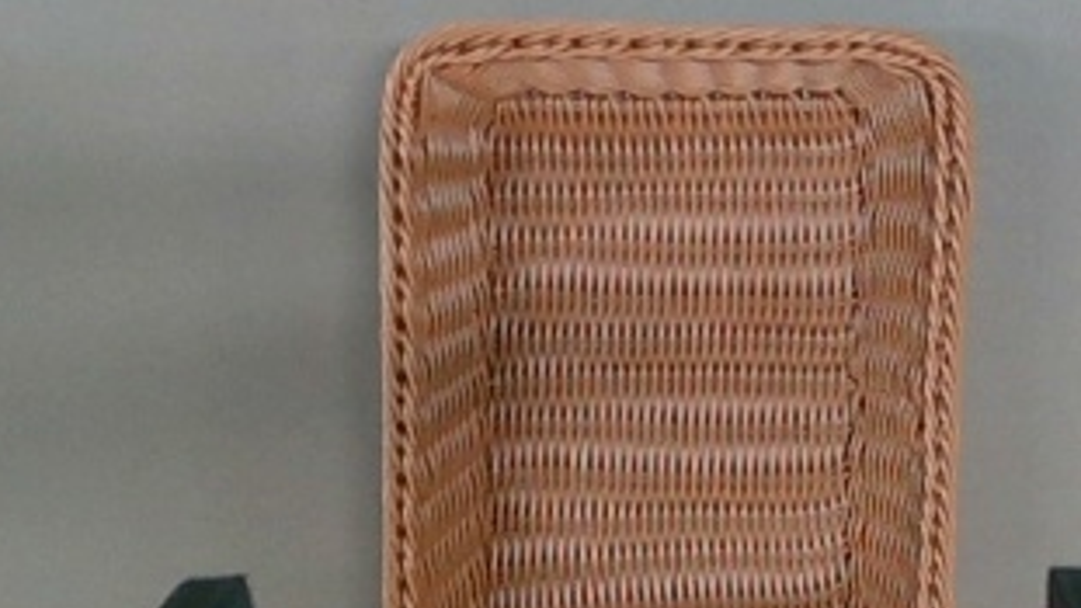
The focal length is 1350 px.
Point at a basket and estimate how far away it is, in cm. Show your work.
Position in the image: (676, 248)
Opposite edges: (387, 413), (954, 413)
Span in the image = 954 - 387 = 567 px
True span ≈ 24.0 cm
Distance from the camera = focal length * true span / span in the image = 1350 * 24.0 / 567 = 57.1 cm
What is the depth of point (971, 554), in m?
0.636
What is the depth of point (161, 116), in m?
0.604
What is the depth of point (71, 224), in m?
0.609
